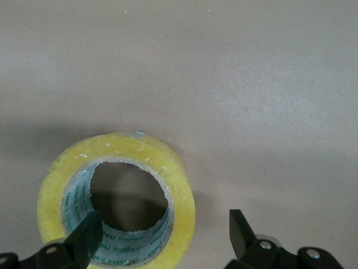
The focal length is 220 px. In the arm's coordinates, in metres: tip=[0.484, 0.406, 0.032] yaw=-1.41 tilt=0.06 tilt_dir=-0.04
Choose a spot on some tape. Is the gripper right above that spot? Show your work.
Tape: at (180, 181)
Going straight down, the gripper lands at: (166, 214)
Error right in the picture ~ 0.011 m
Error up in the picture ~ 0.030 m
Picture right, in the arm's axes = (cos(yaw), sin(yaw)) = (cos(-1.41), sin(-1.41)) = (0.160, -0.987)
Picture up, in the arm's axes = (-sin(yaw), cos(yaw)) = (0.987, 0.160)
Move = error right * picture right + error up * picture up = 0.011 * (0.160, -0.987) + 0.030 * (0.987, 0.160) = (0.031, -0.006) m
Goal = tip + move = (0.484, 0.406) + (0.031, -0.006) = (0.515, 0.400) m
Distance to move = sqrt(0.031**2 + (-0.006)**2) = 0.032 m
Lined up (within 0.02 m)? 0.032 >= 0.02, so no
